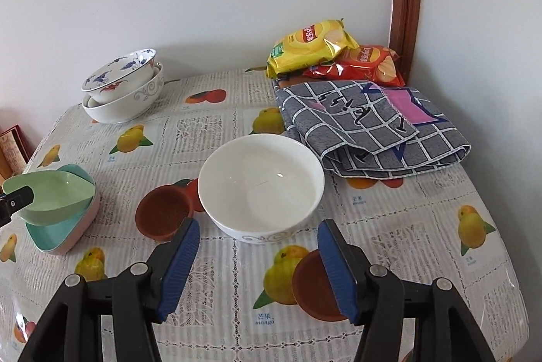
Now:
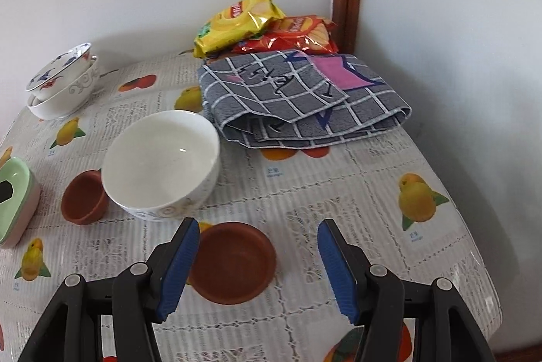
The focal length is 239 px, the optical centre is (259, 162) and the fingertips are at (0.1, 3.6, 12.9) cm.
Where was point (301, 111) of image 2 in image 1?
[381, 144]
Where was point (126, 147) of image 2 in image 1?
[221, 167]
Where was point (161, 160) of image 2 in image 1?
[259, 183]
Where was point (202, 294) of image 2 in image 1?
[307, 313]
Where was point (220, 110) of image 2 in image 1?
[316, 139]
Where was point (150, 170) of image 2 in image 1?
[248, 192]
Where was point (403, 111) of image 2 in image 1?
[465, 148]
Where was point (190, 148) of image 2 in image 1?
[288, 174]
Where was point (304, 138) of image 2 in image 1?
[385, 170]
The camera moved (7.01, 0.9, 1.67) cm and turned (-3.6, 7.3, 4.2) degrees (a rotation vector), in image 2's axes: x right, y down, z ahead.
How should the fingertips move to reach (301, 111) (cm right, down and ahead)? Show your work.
In image 1: (381, 144)
Lens distortion: too large to triangulate
Depth by eye ≈ 28.7 cm
Right of the camera ≈ 5.2 cm
Down from the camera ≈ -6.2 cm
From the fingertips = (right, down, depth) - fingertips = (5.2, -6.2, 28.7) - (0.1, 3.6, 12.9) = (5.1, -9.8, 15.8) cm
Would the fingertips close on that exact spot? no
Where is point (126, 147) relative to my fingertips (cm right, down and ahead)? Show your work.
In image 1: (221, 167)
Lens distortion: too large to triangulate
Depth by eye ≈ 23.0 cm
Right of the camera ≈ -14.3 cm
Down from the camera ≈ -1.6 cm
From the fingertips = (right, down, depth) - fingertips = (-14.3, -1.6, 23.0) - (0.1, 3.6, 12.9) = (-14.4, -5.2, 10.1) cm
Would the fingertips close on that exact spot? no
